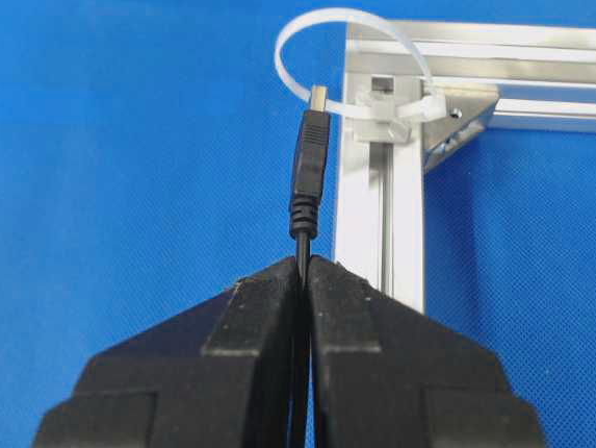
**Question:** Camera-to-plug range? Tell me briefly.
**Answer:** Estimated at 6.6 inches.

